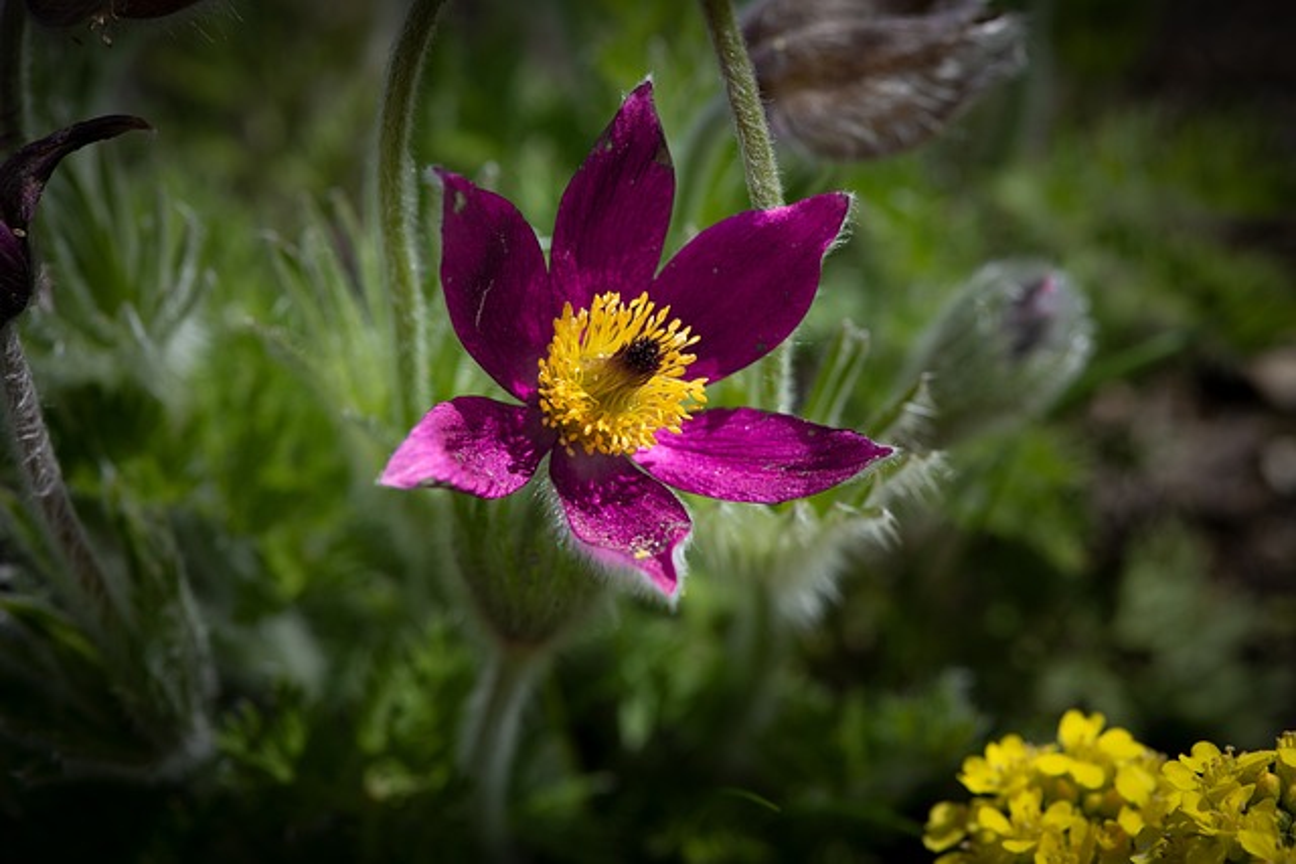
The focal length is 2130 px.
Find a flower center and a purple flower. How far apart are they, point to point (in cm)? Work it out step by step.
Flower center: pixel (618, 375), depth ≈ 26.0 cm
Purple flower: pixel (628, 353), depth ≈ 26.0 cm
Difference across the image ≈ 0.3 cm
Depth difference = 26.0 - 26.0 = 0.0 cm
Total distance = √(difference across the image² + depth difference²) = √(0.3² + 0.0²) = 0.3 cm
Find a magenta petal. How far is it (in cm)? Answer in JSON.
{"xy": [756, 456], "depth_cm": 26.6}
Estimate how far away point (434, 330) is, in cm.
28.6
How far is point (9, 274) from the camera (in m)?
0.245
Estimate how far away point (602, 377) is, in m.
0.261
